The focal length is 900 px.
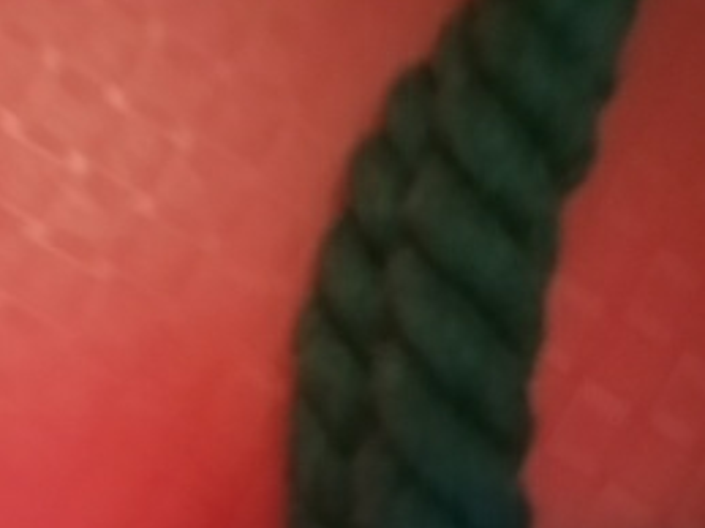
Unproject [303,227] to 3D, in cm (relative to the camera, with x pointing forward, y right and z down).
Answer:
(11.1, -0.6, -0.5)

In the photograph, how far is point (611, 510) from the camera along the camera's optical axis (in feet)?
0.369

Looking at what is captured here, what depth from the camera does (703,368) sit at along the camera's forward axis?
0.117 m

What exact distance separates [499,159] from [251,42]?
0.107 ft

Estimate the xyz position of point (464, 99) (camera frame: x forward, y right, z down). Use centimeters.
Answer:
(11.0, 1.3, -1.9)

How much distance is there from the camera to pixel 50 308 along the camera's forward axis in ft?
0.338

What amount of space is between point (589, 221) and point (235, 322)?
4.4 cm

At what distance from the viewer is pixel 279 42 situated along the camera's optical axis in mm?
113

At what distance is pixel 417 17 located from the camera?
0.117 meters

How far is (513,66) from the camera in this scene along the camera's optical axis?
0.363ft

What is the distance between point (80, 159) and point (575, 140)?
0.191ft

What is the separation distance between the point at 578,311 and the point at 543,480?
0.021m

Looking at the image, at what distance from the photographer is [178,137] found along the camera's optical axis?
10.9 cm

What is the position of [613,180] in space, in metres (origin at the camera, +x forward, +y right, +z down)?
(0.117, 0.031, -0.010)

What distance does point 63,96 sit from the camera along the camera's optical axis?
0.107 metres

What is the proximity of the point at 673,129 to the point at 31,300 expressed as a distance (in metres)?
0.081

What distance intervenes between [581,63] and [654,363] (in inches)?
1.45

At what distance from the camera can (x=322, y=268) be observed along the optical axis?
0.359 feet
